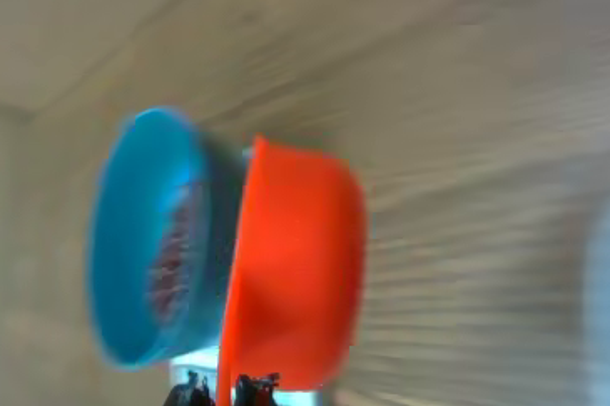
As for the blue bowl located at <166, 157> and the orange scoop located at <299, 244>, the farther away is the blue bowl.
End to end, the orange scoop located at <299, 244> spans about 5 cm.
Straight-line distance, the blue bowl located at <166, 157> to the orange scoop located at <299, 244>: 30 cm.
